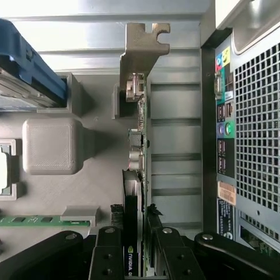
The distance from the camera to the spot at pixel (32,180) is 24.7 cm.
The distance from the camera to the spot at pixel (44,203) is 24.9 cm.
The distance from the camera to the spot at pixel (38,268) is 7.9 cm.
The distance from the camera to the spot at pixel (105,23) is 26.1 cm.
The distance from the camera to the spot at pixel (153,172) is 26.5 cm.
